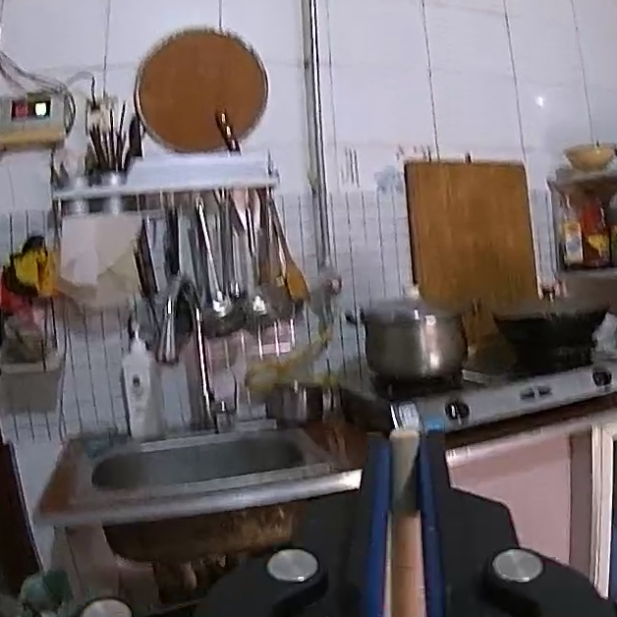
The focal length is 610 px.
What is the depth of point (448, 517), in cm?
9.1
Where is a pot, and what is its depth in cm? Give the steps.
Pixel: (417, 339)
Opposite edges: (363, 344), (464, 334)
Span in pixels = √((464 - 363)² + (344 - 334)²) = 101 px
True span ≈ 23.7 cm
Depth = focal length · true span / span in pixels = 610 · 23.7 / 101 = 143.1 cm
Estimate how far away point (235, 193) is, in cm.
154.3
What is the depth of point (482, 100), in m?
1.917
